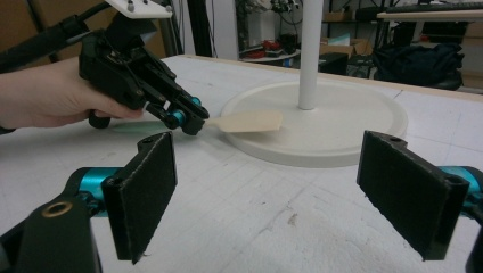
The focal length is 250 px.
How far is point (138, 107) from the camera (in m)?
0.233
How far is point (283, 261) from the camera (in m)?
0.136
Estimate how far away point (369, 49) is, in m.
2.337
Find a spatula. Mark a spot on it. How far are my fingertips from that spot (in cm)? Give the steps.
Where the fingertips would meet: at (260, 155), depth: about 11.2 cm
Spatula: at (259, 121), depth: about 24.5 cm
Ahead = object depth - fingertip depth = 24.5 - 11.2 = 13.3 cm
Right of the fingertips: about 0.9 cm
Down from the fingertips: about -2.4 cm
Straight-line distance = sqrt(ahead^2 + right^2 + down^2) = sqrt(13.3^2 + 0.9^2 + (-2.4)^2) = 13.5 cm
